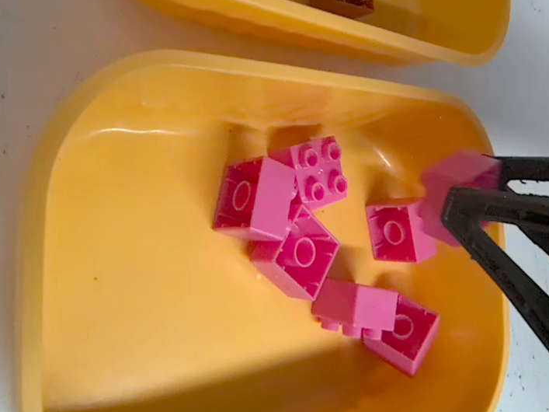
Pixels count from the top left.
Prompt: Ranked by vertical place in the image, with rank 1 nearest the top edge, which of the pink brick seen at x=293, y=260 or the pink lego seen at x=257, y=192 has the lower-numbered rank?
Options: the pink brick | the pink lego
Response: the pink lego

Prompt: Picture a shutter sliding down over the image from the top. Which gets covered first: the pink brick seen at x=293, y=260 or the pink lego seen at x=257, y=192?
Options: the pink lego | the pink brick
Response: the pink lego

